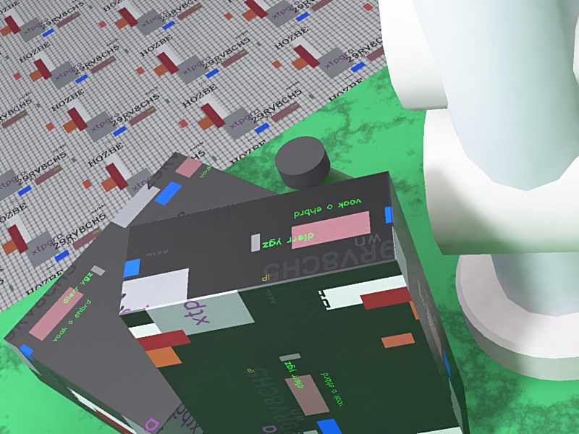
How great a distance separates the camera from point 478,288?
73.9cm

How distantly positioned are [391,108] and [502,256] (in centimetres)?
26.9

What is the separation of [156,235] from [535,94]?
213 millimetres

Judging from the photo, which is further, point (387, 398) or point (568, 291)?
point (568, 291)

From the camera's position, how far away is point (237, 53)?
2.421 metres

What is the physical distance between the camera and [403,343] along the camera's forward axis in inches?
23.35

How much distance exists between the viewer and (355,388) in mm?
625

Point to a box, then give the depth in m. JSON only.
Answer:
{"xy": [295, 315], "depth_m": 0.573}

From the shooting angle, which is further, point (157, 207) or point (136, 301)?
point (157, 207)

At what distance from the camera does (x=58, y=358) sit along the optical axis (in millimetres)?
777

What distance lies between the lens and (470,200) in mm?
624

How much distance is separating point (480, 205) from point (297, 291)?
0.429 feet

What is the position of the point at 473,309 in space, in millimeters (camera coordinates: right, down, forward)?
(122, 61, 729)

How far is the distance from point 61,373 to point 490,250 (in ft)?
1.025

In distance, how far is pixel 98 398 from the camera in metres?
0.744

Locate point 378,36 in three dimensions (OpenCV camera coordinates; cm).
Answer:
(18.6, -37.9, 231.6)

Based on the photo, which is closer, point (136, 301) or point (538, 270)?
point (136, 301)

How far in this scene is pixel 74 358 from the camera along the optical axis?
2.535ft
